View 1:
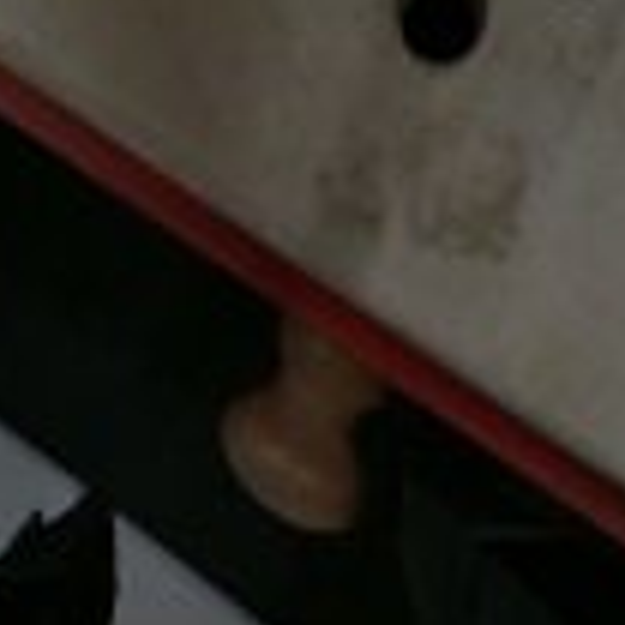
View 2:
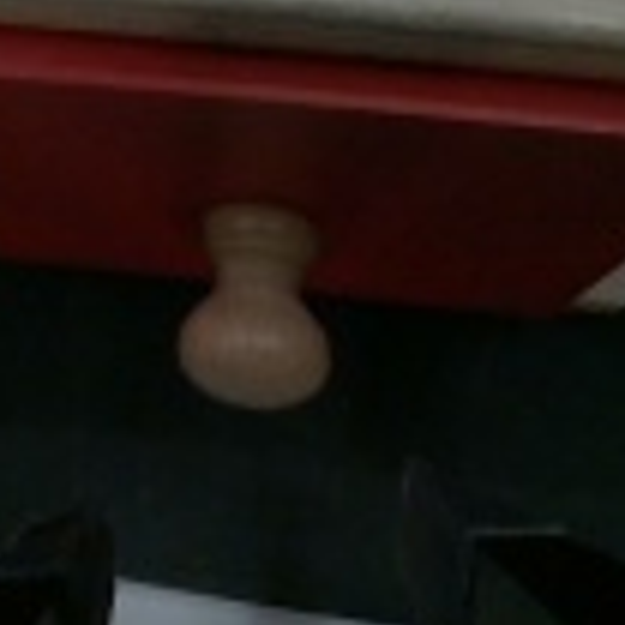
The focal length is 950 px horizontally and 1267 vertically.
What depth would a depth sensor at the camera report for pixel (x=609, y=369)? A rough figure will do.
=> Around 22 cm
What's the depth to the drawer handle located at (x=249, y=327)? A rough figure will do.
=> Around 16 cm
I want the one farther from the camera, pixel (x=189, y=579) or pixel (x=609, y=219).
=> Pixel (x=189, y=579)
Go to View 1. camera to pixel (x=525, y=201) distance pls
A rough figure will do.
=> Around 10 cm
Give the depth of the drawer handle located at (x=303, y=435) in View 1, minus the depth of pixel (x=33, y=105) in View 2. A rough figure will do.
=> 2 cm
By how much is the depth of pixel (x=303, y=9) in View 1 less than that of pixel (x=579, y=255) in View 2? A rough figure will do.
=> 7 cm
